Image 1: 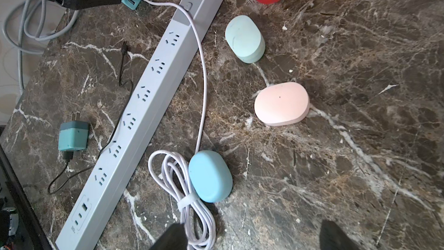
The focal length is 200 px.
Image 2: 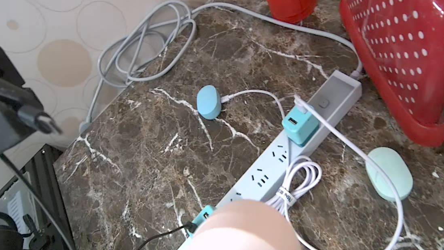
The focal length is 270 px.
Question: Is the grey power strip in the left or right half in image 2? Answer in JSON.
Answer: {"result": "right"}

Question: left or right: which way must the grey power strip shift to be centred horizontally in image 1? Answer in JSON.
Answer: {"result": "right"}

